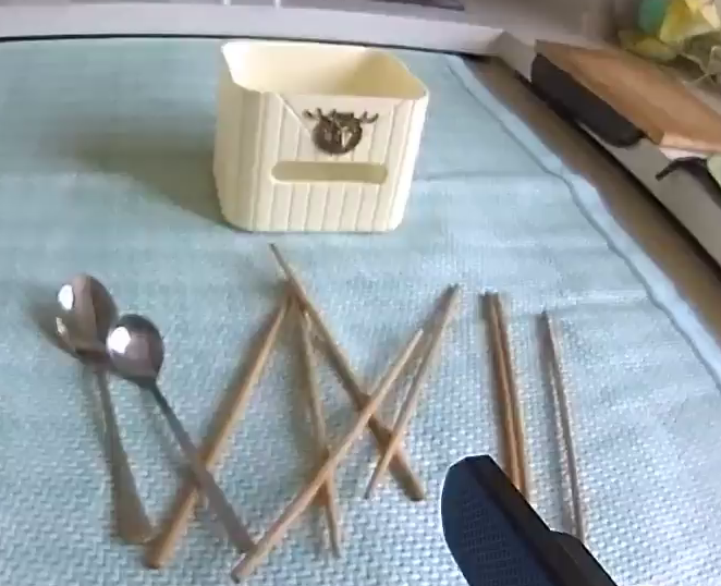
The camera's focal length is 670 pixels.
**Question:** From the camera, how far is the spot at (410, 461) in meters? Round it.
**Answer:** around 0.40 metres

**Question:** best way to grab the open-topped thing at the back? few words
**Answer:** pinch one side wall at the rim

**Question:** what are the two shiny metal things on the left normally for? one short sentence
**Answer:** They are used for scooping, stirring and eating food.

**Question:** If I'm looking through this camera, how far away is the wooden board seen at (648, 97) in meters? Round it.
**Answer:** around 0.84 metres

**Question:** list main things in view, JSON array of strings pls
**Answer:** ["cream ribbed holder", "metal spoons", "wooden chopsticks", "light blue cloth", "brown board-like object", "black gripper finger"]

